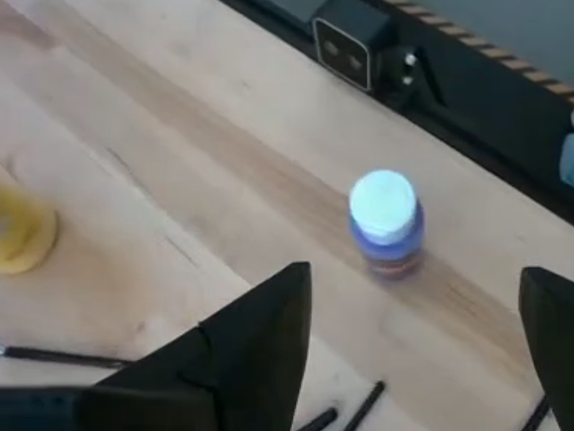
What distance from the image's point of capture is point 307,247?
11.88 inches

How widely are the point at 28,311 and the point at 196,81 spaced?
0.177 m

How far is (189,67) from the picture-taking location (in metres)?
0.364

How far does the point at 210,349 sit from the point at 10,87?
0.384 m

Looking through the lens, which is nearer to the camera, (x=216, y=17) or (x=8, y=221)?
(x=8, y=221)

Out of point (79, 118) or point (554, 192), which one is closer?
point (554, 192)

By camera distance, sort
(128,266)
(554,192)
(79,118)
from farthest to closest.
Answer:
(79,118) → (128,266) → (554,192)

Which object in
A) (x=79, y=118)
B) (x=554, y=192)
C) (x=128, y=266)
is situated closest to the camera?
(x=554, y=192)

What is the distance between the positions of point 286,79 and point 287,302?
0.278 m

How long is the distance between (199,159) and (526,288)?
10.49 inches

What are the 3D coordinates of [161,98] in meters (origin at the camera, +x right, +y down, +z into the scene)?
(-0.084, -0.081, 0.360)

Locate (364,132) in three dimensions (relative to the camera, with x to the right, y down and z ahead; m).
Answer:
(0.051, -0.054, 0.319)

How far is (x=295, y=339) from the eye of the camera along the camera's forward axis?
9.3cm

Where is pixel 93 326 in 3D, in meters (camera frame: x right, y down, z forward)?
(-0.110, 0.064, 0.314)

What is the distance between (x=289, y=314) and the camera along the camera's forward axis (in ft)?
0.292

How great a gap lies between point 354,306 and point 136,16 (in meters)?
0.271

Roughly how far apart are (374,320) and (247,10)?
0.241 meters

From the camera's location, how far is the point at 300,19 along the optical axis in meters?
0.360

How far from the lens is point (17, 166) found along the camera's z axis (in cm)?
36.4

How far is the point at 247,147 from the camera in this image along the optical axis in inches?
13.11

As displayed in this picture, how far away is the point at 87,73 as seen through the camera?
1.246 ft

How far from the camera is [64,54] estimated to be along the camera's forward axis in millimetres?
390
